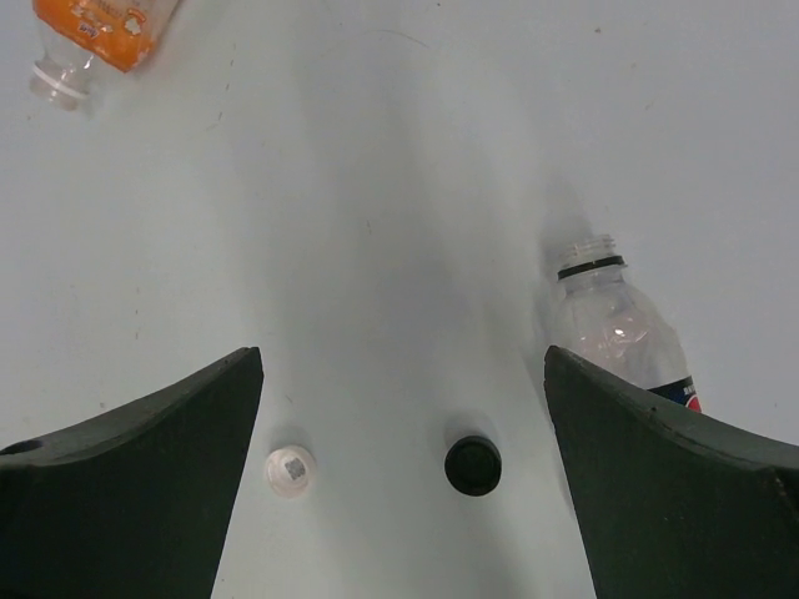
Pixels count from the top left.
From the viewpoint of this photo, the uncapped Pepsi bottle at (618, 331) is 20.7 cm away.
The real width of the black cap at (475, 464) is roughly 3.0 cm.
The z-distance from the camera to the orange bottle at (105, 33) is 28.5 cm.
